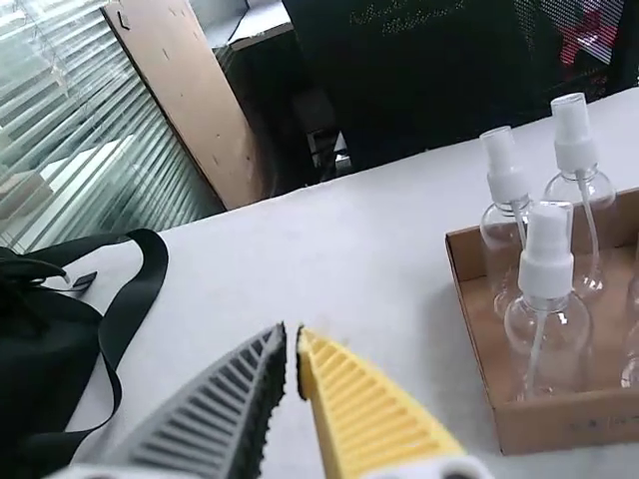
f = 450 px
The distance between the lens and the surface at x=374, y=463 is 8.2 cm.
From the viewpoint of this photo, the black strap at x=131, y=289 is 54.6 cm away.
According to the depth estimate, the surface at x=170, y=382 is 43.3 cm from the camera.
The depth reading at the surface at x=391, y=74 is 67.2 cm.
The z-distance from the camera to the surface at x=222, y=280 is 52.3 cm.
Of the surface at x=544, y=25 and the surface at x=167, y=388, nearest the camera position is the surface at x=167, y=388.
